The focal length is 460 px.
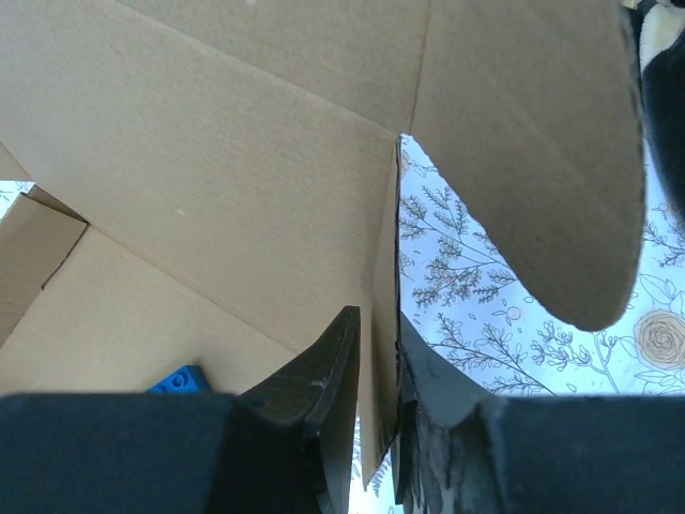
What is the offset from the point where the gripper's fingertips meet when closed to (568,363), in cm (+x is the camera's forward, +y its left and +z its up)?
(14.3, -13.9, -5.0)

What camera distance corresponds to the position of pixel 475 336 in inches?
12.04

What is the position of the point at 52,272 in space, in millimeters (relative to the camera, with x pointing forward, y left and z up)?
(367, 221, -12)

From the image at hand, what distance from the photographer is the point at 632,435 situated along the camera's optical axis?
1.19 inches

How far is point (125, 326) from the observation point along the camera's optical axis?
0.350m

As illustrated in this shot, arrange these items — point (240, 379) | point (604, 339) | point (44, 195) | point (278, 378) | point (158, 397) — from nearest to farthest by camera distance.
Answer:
point (158, 397)
point (278, 378)
point (604, 339)
point (240, 379)
point (44, 195)

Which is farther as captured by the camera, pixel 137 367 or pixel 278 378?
pixel 137 367

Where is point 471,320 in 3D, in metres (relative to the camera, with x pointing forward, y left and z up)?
(0.309, -0.088, -0.043)

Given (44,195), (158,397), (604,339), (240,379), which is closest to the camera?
(158,397)

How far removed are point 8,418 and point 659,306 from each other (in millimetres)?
348

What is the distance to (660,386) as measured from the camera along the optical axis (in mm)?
279

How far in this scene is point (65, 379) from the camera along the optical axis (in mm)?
348

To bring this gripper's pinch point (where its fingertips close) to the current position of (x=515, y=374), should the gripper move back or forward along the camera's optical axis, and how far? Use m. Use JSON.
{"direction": "forward", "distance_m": 0.147}

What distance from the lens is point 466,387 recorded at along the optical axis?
3.26 inches

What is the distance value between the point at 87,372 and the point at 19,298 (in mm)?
76

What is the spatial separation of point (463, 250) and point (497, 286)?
0.034 m

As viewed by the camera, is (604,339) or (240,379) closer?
(604,339)

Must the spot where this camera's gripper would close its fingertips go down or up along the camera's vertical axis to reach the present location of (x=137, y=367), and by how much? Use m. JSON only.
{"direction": "down", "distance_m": 0.060}

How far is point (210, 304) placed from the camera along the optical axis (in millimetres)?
342

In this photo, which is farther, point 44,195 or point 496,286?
point 44,195

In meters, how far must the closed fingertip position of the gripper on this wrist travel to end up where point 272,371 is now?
0.193

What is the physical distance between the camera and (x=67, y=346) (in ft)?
1.161

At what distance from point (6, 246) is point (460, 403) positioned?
362mm

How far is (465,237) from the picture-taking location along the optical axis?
12.76 inches

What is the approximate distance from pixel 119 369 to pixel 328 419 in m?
0.320

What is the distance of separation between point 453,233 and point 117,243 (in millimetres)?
255

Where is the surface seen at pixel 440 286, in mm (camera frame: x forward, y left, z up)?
(318, -69, -21)
